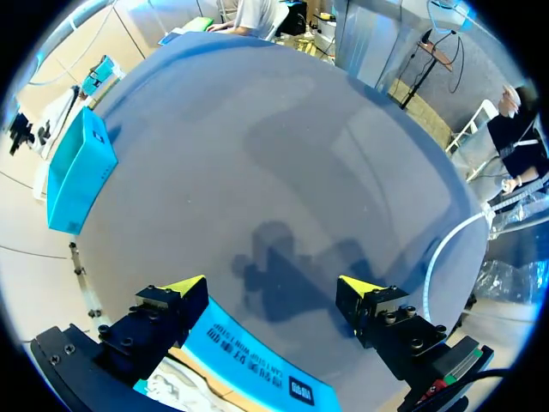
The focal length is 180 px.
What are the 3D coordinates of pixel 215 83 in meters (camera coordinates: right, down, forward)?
(-0.159, -0.350, 0.395)

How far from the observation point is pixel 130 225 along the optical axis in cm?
32.0

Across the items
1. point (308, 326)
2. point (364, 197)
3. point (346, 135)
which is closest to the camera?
point (308, 326)

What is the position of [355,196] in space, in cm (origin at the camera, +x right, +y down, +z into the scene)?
(15.1, -2.6, 30.8)

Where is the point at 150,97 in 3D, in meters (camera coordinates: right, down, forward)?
(-0.409, -0.377, 0.414)

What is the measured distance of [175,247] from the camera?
30.5cm

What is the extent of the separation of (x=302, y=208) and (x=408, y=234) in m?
0.23

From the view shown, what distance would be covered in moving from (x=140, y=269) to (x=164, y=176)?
0.21m

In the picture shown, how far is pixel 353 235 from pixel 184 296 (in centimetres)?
28.5

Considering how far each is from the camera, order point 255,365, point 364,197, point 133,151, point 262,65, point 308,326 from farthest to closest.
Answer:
point 262,65 > point 133,151 > point 364,197 > point 308,326 > point 255,365

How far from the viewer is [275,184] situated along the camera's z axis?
32.0 centimetres

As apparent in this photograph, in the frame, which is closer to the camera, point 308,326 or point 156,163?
point 308,326

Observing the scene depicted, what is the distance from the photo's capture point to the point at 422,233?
0.926ft

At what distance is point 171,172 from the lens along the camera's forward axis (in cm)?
34.0

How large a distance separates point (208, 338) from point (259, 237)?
181 millimetres

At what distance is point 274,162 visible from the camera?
0.33 meters

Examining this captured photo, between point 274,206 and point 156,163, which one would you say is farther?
point 156,163

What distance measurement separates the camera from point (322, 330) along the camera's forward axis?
0.26 meters

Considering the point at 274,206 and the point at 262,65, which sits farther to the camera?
the point at 262,65

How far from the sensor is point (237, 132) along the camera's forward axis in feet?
1.15

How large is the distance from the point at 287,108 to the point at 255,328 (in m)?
0.45

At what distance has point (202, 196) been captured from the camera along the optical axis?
324 millimetres

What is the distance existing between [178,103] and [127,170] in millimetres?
229
